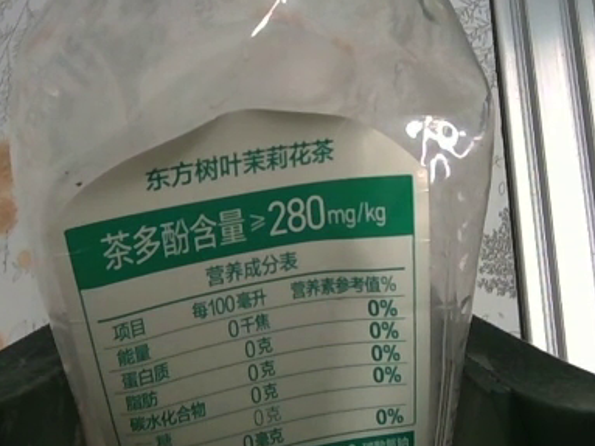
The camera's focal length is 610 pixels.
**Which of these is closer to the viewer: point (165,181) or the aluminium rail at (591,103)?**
Point (165,181).

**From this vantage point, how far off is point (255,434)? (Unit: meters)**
0.078 meters.

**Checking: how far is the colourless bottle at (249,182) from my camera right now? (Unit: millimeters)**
68 millimeters.

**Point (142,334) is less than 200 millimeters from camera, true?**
Yes.

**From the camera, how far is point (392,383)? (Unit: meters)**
0.080 meters.

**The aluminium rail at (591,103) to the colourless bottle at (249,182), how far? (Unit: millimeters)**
369 millimeters.

